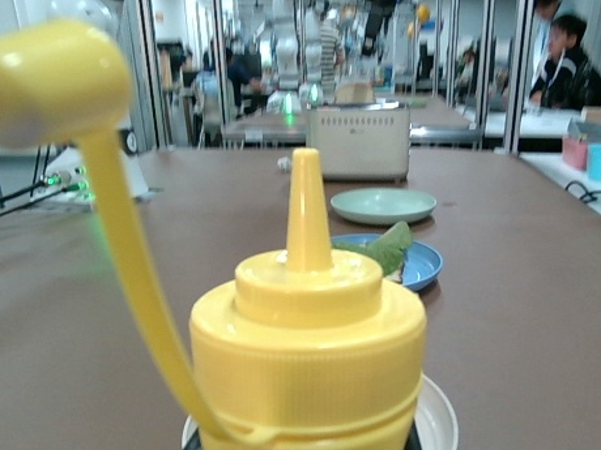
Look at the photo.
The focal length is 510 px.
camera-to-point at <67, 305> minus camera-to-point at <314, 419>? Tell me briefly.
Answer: 52.9 cm more distance.
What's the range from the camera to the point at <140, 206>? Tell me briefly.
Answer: About 105.4 cm from the camera.
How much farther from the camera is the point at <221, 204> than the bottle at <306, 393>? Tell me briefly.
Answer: 96.8 cm more distance.
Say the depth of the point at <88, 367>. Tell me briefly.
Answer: About 49.2 cm.
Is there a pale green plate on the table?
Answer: Yes, a pale green plate is resting on the table.
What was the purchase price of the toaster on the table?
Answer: The price of the toaster cannot be determined from the photo.
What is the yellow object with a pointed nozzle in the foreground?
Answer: A squeeze bottle.
